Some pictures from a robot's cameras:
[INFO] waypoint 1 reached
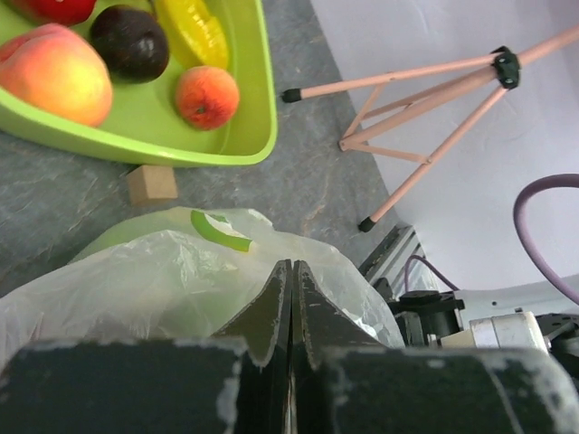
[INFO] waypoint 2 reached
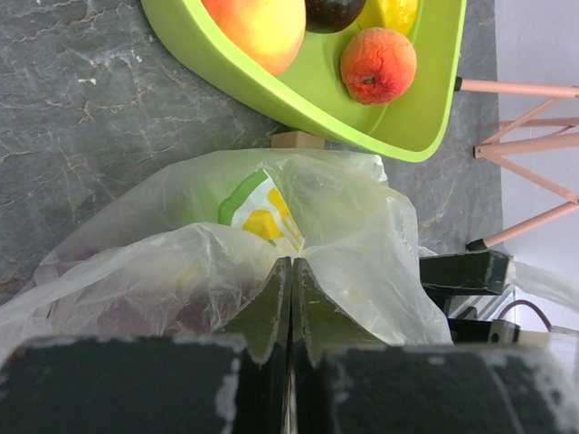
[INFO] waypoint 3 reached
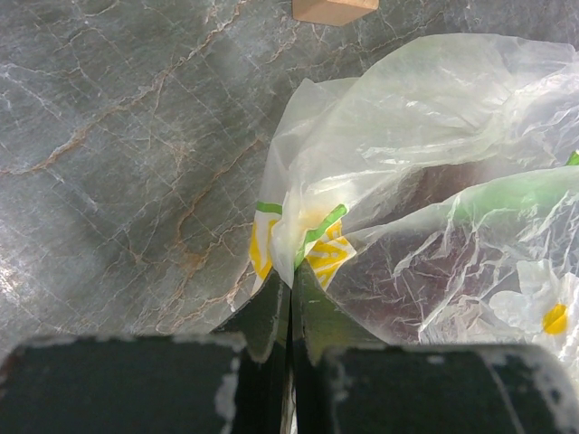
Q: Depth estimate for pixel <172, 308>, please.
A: 7.2 inches
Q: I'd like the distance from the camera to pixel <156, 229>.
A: 6.9 inches
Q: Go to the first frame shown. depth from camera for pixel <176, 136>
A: 15.8 inches
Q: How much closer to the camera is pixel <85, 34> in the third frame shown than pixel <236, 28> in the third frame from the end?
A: 11.5 inches
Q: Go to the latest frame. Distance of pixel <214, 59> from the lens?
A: 7.0 inches
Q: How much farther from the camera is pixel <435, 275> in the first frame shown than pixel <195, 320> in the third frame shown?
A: 26.0 inches
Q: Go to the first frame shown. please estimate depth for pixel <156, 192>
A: 13.4 inches
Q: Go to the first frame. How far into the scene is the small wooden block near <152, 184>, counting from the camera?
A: 13.4 inches
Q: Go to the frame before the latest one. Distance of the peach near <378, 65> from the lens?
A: 12.5 inches
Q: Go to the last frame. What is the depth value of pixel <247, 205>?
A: 7.7 inches
